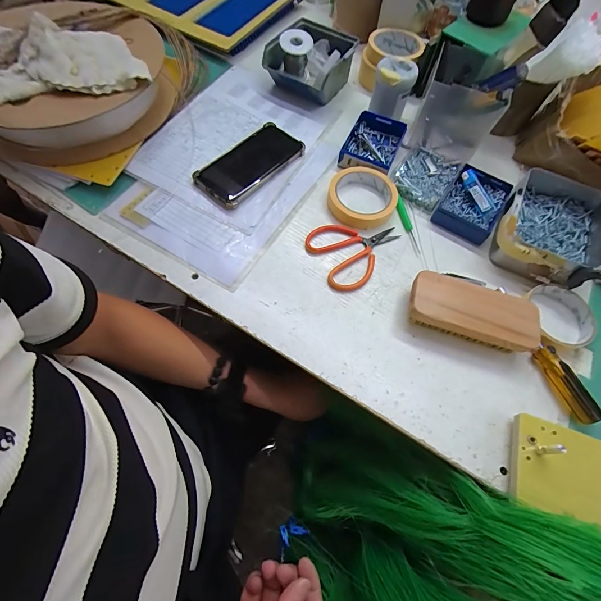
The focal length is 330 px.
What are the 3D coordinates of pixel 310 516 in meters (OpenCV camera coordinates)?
(0.013, 0.281, 0.426)

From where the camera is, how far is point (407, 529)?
0.34 m

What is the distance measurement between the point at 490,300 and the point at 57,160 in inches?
24.31

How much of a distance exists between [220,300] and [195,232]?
0.368ft

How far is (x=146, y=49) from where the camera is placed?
1.734 feet

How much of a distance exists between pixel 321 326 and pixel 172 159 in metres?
0.34

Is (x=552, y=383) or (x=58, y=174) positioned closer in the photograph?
(x=552, y=383)

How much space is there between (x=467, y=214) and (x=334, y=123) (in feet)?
0.88

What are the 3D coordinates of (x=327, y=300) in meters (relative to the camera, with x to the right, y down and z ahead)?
(0.033, 0.000, 0.405)

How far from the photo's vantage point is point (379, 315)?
15.82 inches

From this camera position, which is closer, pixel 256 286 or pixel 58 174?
pixel 256 286

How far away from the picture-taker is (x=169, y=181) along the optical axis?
0.47m

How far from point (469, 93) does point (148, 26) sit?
50.3 centimetres

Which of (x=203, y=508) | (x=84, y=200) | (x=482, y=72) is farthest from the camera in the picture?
(x=482, y=72)

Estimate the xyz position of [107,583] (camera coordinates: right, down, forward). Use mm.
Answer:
(-141, 206, 238)

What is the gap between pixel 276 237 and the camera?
17.43 inches

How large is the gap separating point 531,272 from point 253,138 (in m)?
0.45

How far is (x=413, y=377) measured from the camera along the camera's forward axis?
368 mm

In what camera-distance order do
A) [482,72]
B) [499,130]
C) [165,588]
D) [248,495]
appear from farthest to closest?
[248,495], [499,130], [482,72], [165,588]

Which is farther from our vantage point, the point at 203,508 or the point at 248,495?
the point at 248,495

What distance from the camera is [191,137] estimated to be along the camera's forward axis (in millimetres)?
514

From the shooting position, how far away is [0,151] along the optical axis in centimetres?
47.3

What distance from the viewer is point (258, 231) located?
1.466 ft
